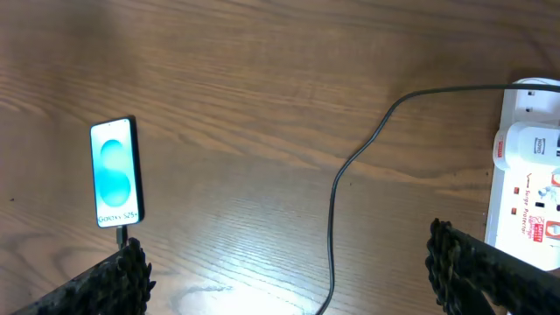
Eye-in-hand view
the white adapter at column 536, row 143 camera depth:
272 millimetres
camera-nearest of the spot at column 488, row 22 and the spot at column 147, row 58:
The spot at column 488, row 22
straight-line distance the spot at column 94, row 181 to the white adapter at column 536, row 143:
550 millimetres
